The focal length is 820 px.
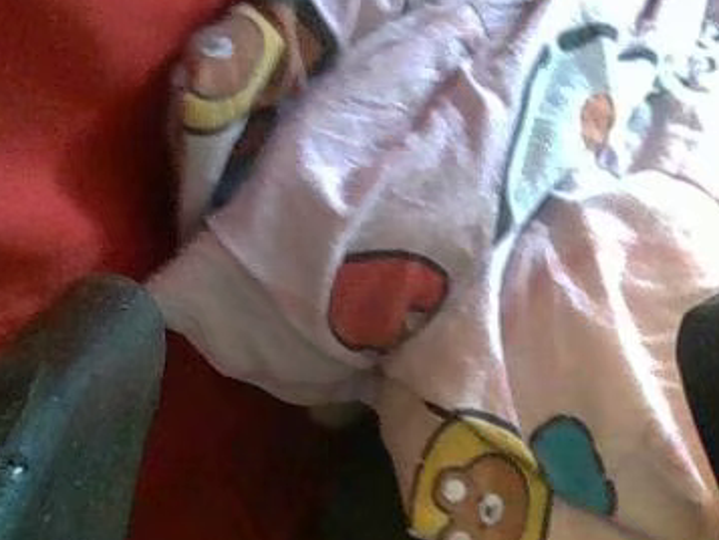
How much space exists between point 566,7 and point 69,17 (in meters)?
0.26

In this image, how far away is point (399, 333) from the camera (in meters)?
0.39

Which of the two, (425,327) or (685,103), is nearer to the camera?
(425,327)

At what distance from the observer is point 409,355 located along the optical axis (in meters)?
0.38

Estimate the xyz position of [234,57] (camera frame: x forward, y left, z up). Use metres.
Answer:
(0.329, 0.051, 0.086)

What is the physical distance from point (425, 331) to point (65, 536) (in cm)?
31.7

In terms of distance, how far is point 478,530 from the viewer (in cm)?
35.7

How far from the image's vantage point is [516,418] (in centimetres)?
36.3

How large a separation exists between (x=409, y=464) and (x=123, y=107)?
0.645 ft

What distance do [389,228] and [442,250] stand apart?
0.088ft

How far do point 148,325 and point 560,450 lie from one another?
0.979 ft

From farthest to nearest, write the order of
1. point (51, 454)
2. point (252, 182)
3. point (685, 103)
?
point (685, 103) > point (252, 182) > point (51, 454)

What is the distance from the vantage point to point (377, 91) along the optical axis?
369mm

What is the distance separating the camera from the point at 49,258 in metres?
0.32

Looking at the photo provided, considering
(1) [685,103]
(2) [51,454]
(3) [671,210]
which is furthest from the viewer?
(1) [685,103]

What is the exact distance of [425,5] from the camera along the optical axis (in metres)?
0.40

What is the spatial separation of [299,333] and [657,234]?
176 mm

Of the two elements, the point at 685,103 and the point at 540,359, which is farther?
the point at 685,103

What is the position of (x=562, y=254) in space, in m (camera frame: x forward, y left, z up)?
(0.382, -0.096, 0.007)

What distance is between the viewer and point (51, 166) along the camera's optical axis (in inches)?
11.63

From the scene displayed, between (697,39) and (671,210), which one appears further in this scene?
(697,39)

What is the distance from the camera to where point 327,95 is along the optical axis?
0.36m

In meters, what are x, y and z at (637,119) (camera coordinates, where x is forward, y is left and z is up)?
(0.432, -0.149, 0.080)
